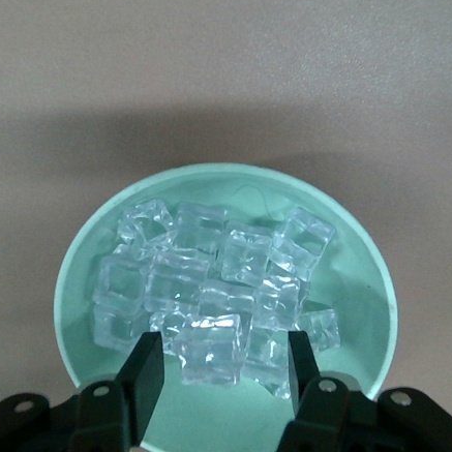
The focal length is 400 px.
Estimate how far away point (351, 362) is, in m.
0.175
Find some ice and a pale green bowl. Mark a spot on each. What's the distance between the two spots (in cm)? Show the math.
Ice: pixel (302, 237), depth ≈ 17.8 cm
Pale green bowl: pixel (197, 418), depth ≈ 18.7 cm
Gap across the image ≈ 9.9 cm
Depth gap = 18.7 - 17.8 = 0.9 cm
Distance = √(gap across the image² + depth gap²) = √(9.9² + 0.9²) = 9.9 cm
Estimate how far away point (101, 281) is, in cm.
17.3
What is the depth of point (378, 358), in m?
0.160
